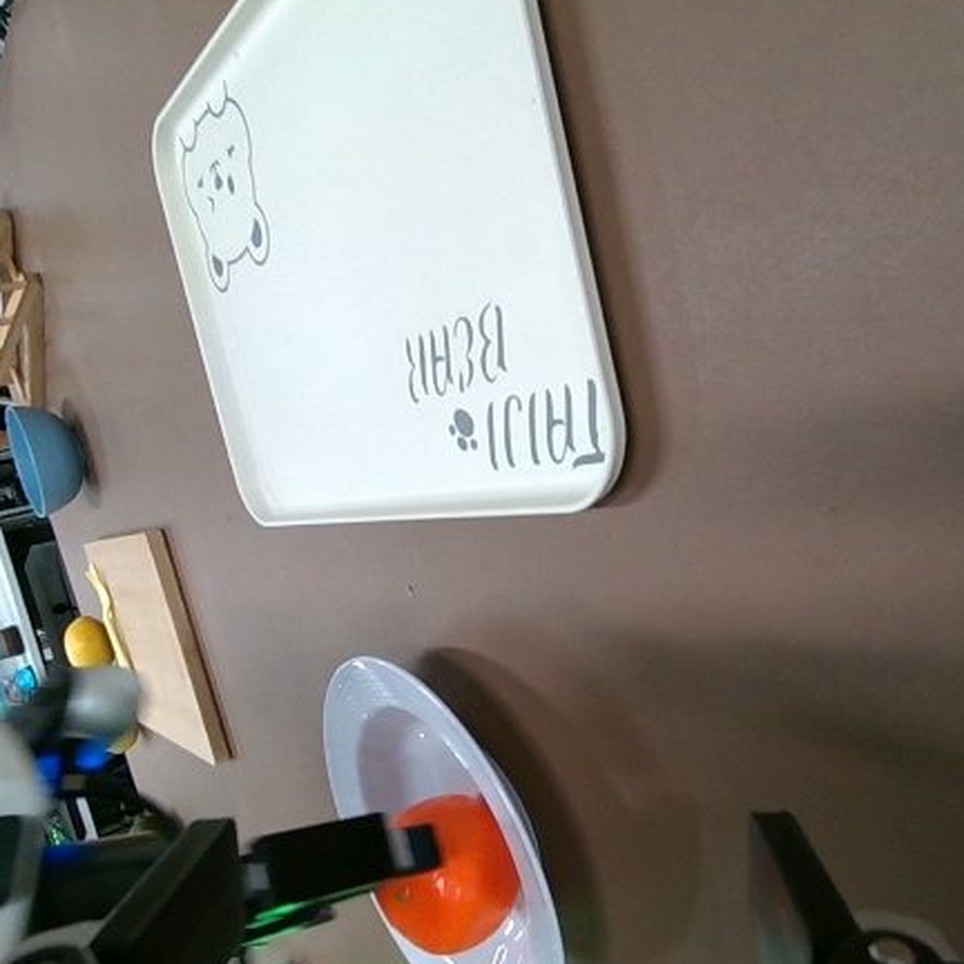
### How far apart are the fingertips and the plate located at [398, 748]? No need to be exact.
36 centimetres

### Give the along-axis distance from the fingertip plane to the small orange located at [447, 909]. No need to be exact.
24 centimetres

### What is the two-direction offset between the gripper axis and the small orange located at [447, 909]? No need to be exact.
4 centimetres left, then 16 centimetres down

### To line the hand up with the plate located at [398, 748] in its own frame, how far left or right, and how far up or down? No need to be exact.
8 centimetres left, then 12 centimetres down

